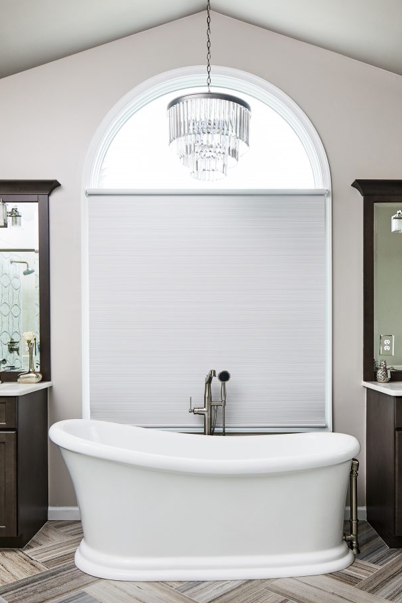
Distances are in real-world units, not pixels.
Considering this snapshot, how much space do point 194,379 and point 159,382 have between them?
8.9 inches

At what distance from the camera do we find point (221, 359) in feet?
11.2

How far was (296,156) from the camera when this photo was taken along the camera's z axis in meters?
3.58

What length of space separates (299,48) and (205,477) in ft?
8.88

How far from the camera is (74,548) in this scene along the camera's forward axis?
2912mm

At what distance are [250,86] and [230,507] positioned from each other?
8.42ft

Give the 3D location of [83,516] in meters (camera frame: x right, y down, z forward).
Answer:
(-0.59, 1.08, 2.68)

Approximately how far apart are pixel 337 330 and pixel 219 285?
0.81 m

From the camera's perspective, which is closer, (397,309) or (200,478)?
(200,478)

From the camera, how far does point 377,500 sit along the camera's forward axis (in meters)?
3.16

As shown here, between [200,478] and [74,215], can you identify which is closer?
[200,478]

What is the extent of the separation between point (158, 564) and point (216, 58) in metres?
2.98

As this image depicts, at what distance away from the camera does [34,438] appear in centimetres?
320

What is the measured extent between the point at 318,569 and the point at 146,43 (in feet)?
10.5

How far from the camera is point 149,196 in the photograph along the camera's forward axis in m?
3.44

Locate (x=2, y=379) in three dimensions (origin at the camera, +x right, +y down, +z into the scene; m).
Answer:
(-1.26, 0.50, 3.42)

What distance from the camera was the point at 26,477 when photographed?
303cm

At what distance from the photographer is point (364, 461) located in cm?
340

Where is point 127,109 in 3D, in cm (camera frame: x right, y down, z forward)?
(-47, -122, 351)

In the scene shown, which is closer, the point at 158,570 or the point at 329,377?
the point at 158,570

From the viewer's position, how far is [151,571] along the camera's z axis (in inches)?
99.8
